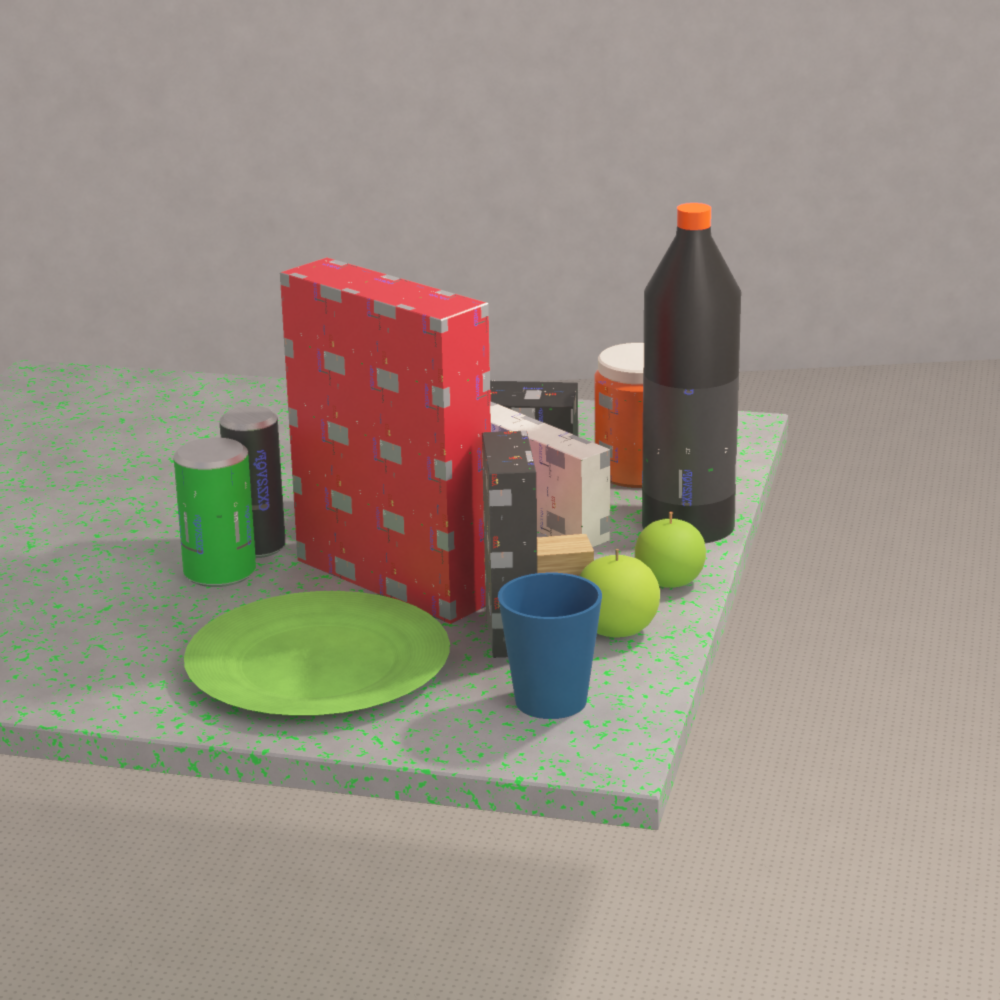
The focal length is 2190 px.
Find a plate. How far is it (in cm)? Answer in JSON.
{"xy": [316, 652], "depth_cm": 184.4}
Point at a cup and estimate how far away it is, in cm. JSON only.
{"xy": [550, 641], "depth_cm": 170.2}
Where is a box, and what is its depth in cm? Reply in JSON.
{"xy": [388, 433], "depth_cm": 187.3}
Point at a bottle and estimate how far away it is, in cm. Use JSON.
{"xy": [691, 382], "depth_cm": 197.0}
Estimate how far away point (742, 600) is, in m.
3.59
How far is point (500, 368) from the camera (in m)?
4.52
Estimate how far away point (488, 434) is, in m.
1.84
